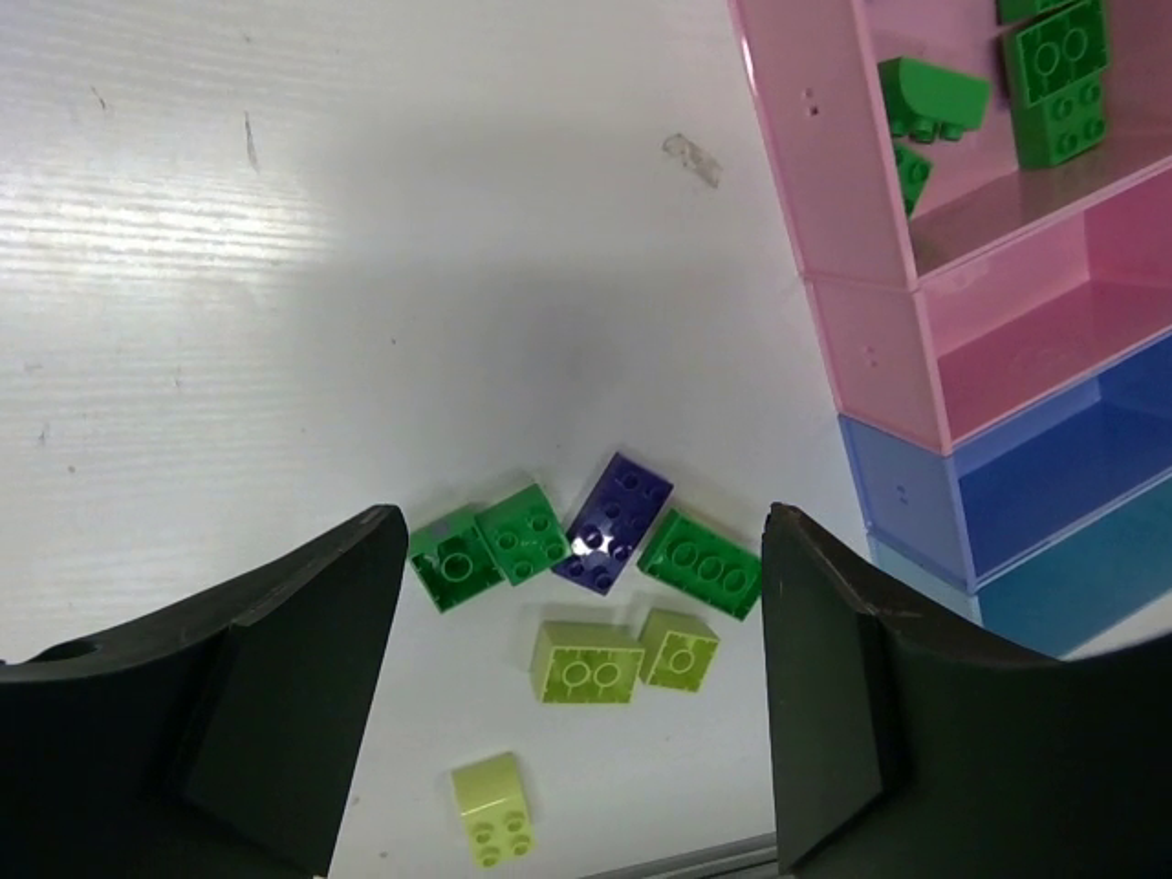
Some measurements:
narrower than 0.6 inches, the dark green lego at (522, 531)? no
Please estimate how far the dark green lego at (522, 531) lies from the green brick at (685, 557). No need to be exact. Estimated: 3 inches.
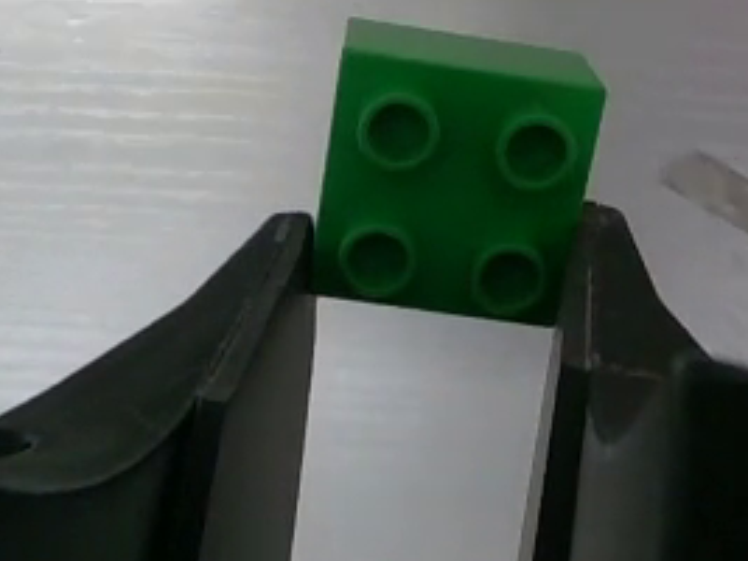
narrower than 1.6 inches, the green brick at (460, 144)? yes
